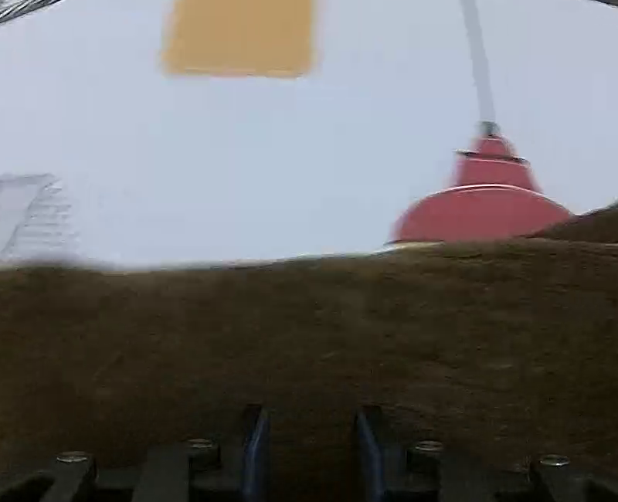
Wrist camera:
### Taking the spot at (483, 409) as the closer one, how much farther is the spot at (152, 257)? Reply in plain English.
The difference in camera distance, the spot at (152, 257) minus the spot at (483, 409), is 2.2 inches.

### What depth would a depth sensor at the camera report for the spot at (327, 31)? Reply in plain English.
In camera coordinates, the spot at (327, 31) has a depth of 8.6 inches.

### What's the distance from my viewpoint to the spot at (137, 118)? Reply in plain English.
The z-distance from the camera to the spot at (137, 118) is 7.9 inches.

### Range to the spot at (121, 6)? Reply in plain English.
The spot at (121, 6) appears at a camera distance of 8.6 inches.

### What's the camera depth reading for the spot at (517, 176)? Reply in plain English.
The spot at (517, 176) is at a depth of 8.0 inches.

### Estimate the camera's range to the spot at (595, 177). Reply in plain English.
By my estimate, the spot at (595, 177) is 8.1 inches from the camera.

